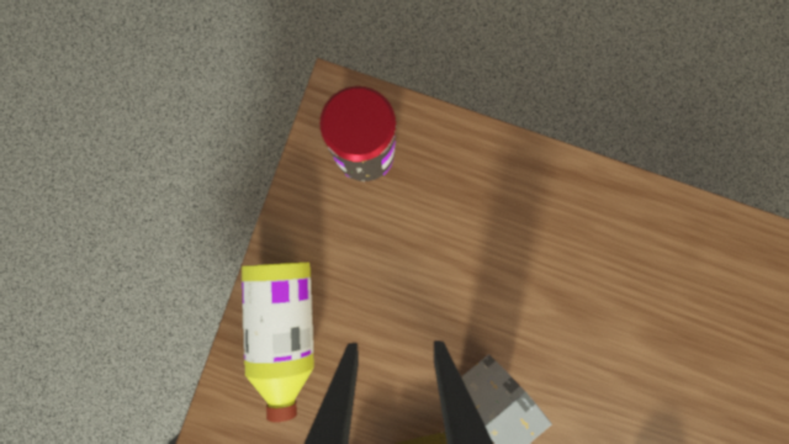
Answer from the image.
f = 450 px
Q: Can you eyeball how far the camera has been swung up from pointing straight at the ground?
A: about 4 deg
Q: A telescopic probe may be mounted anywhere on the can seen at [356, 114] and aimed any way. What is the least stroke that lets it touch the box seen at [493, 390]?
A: about 9 in
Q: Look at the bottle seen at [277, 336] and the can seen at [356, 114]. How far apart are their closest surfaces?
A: about 4 in
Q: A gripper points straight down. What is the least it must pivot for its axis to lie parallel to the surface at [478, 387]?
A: about 0 deg
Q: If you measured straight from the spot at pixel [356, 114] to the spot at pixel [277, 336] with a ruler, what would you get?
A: about 9 in
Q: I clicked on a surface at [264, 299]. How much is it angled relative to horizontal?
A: about 8 deg
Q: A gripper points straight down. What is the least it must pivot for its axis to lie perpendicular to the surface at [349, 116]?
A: about 0 deg
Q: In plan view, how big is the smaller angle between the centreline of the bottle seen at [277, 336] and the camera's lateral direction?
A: about 87 deg
